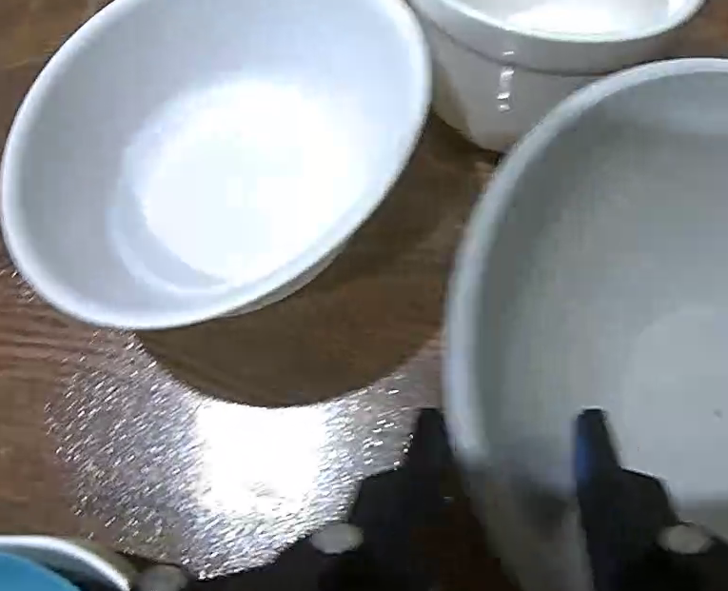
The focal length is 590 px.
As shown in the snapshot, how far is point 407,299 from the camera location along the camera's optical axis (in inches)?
6.35

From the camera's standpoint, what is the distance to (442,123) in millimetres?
182

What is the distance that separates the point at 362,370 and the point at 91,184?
0.099 m

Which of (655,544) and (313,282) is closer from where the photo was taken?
(655,544)

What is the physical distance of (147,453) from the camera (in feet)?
0.505

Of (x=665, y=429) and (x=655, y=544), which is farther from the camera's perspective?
(x=665, y=429)

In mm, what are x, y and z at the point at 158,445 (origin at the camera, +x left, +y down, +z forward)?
(60, 41, 154)

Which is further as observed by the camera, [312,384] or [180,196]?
[180,196]

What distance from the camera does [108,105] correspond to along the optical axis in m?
0.163

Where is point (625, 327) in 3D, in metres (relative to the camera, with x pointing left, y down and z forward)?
(-0.066, 0.009, 0.137)

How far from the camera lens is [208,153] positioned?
0.179 meters

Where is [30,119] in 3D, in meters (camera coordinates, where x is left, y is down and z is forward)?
(0.098, -0.047, 0.141)

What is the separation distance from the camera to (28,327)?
0.174m

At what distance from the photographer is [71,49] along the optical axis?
148mm

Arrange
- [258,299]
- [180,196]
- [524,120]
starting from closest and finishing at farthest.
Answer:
1. [258,299]
2. [524,120]
3. [180,196]

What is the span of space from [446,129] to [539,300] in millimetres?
79

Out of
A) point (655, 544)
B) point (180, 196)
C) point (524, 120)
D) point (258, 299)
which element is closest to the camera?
point (655, 544)

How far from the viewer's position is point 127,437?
156 mm

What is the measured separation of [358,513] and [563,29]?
15.7 cm

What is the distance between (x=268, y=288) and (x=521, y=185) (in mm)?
53

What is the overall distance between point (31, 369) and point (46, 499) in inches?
1.60

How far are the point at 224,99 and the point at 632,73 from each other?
127 millimetres

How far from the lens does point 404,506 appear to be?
0.292ft
